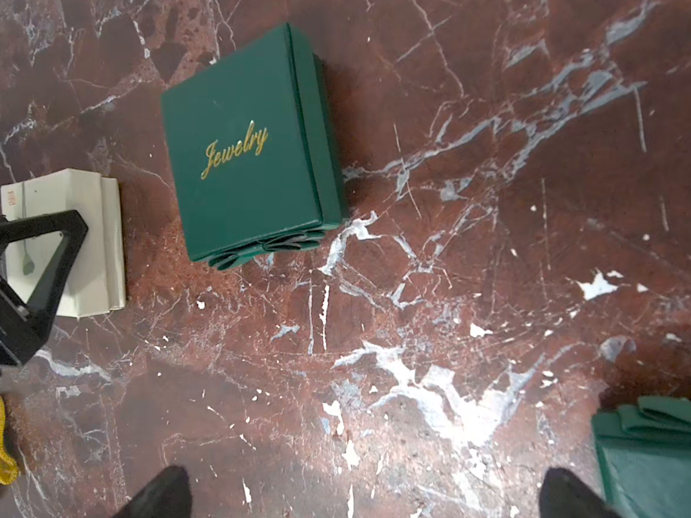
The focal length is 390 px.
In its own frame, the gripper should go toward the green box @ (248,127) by 5.4 centimetres to the left and 5.6 centimetres up.
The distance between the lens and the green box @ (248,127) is 18.5 centimetres.
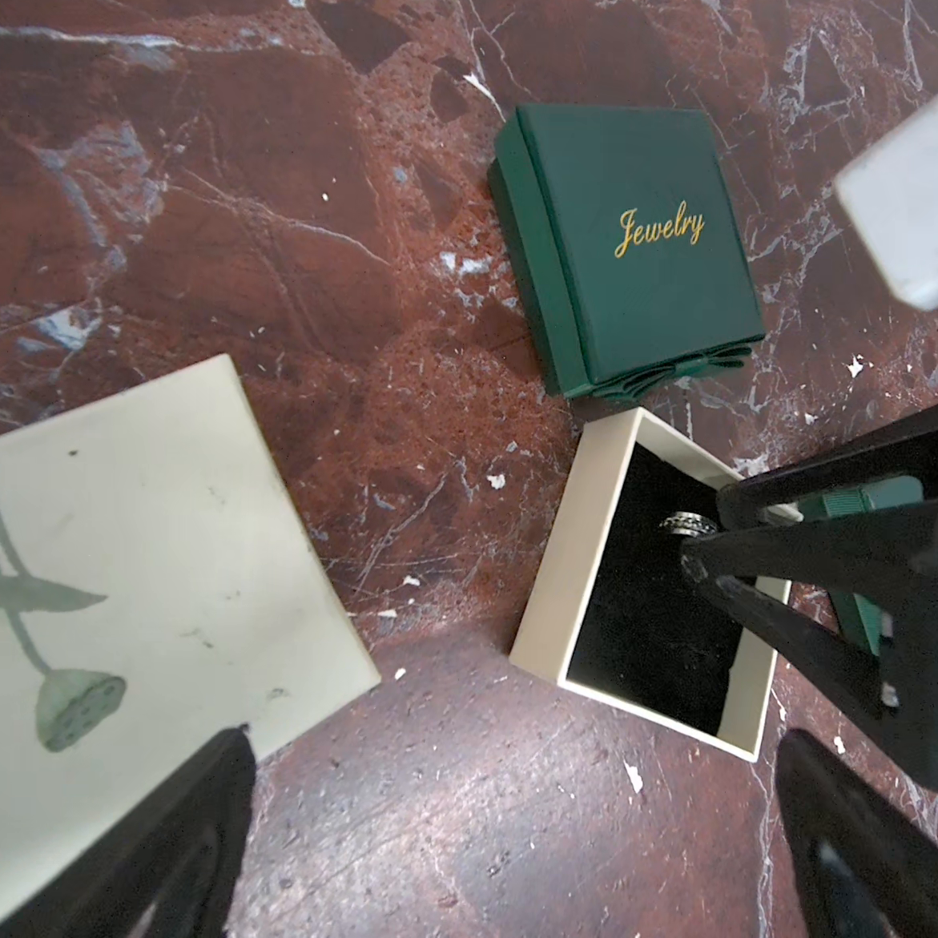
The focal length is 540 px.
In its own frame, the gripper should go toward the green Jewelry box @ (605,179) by 2.8 centimetres to the right and 8.4 centimetres up.
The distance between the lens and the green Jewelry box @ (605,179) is 17.7 centimetres.
